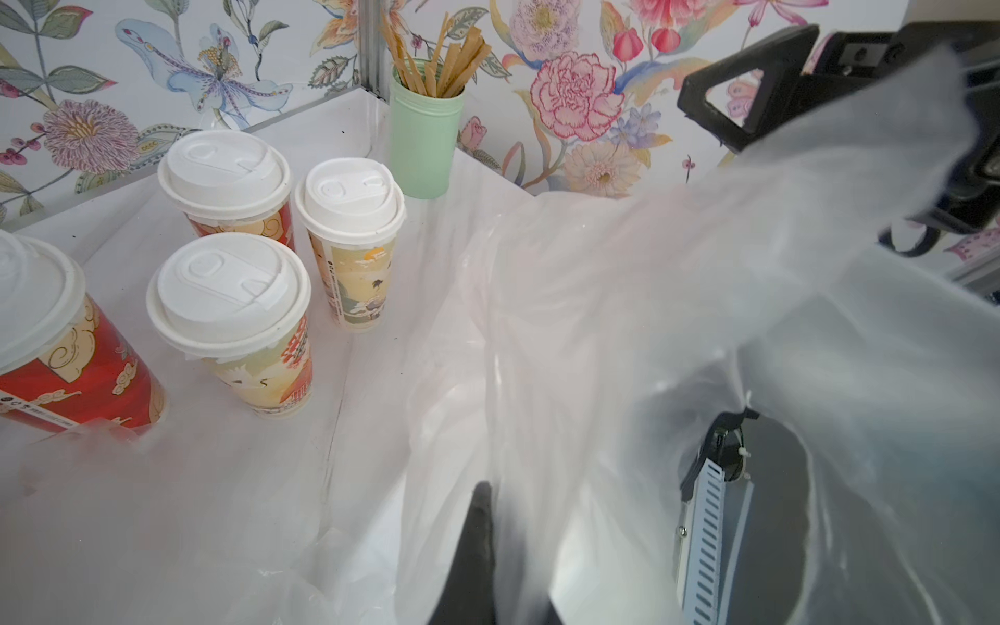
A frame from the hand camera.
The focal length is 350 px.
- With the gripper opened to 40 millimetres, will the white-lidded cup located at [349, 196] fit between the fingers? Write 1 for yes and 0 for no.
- 0
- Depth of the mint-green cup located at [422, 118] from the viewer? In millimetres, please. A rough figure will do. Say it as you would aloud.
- Four hundred seventy millimetres
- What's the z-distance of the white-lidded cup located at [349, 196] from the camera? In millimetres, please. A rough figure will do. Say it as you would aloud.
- Two hundred ninety-two millimetres
